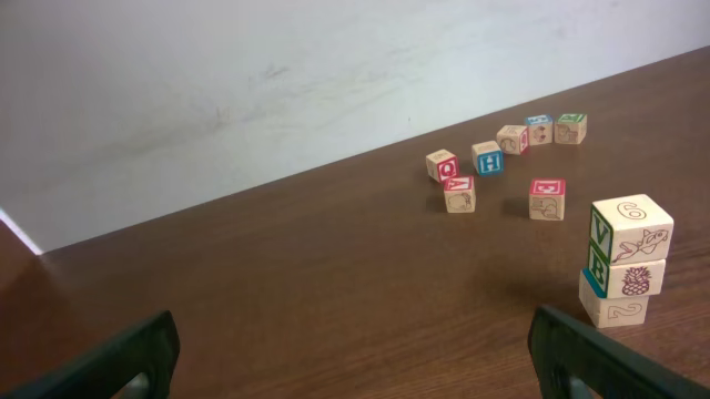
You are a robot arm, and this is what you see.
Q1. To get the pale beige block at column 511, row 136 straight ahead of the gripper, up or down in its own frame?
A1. Shift down.

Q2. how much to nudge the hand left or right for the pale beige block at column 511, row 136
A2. From here, 204 millimeters right.

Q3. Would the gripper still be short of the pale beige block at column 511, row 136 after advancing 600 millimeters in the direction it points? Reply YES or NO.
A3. NO.

